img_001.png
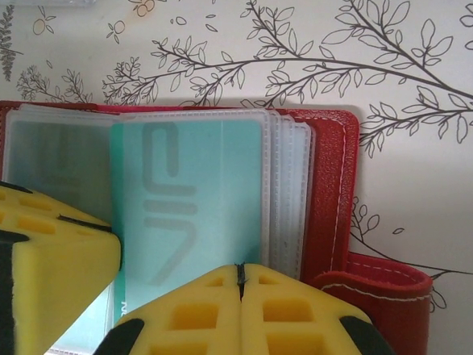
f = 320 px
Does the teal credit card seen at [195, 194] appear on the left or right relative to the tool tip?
left
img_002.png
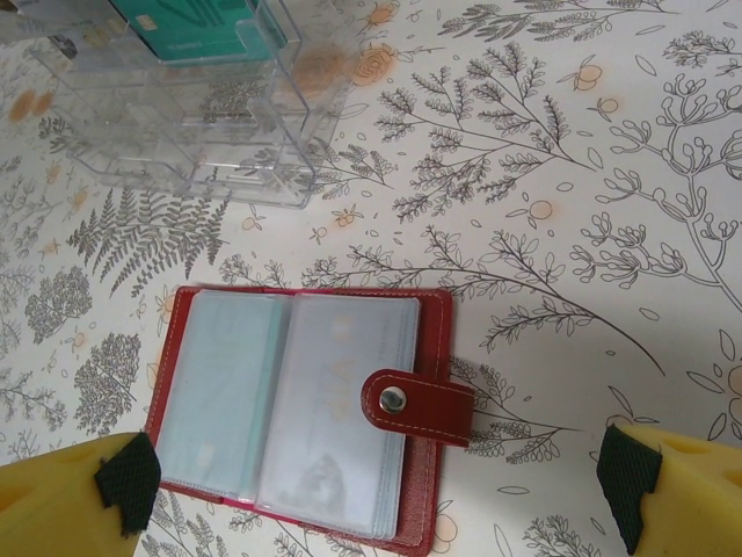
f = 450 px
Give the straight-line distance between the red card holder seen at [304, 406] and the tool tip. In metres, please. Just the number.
0.111
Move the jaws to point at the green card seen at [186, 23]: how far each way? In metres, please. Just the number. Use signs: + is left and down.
(0.094, -0.092)
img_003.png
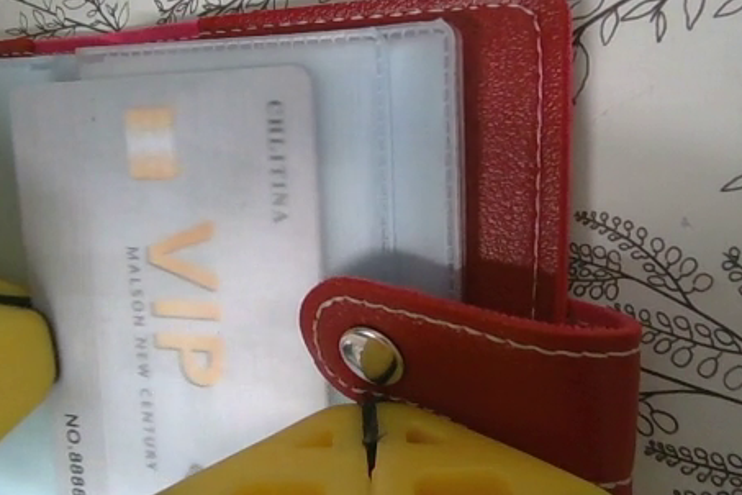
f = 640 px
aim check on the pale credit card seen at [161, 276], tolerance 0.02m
no
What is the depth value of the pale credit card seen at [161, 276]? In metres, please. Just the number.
0.101
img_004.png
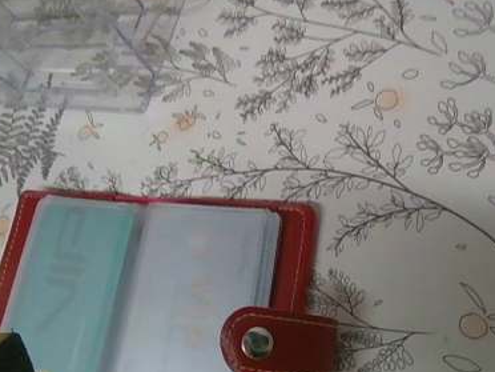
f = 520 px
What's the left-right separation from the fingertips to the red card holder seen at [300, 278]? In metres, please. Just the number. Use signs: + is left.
-0.007
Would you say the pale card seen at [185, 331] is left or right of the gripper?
left
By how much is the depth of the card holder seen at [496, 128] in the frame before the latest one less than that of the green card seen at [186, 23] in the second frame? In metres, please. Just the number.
0.139
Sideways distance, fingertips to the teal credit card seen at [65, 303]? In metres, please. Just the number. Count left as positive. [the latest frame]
0.094
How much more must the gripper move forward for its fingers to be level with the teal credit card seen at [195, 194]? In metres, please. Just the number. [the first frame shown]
0.016
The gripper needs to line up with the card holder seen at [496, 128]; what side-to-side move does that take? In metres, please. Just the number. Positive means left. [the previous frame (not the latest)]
-0.017
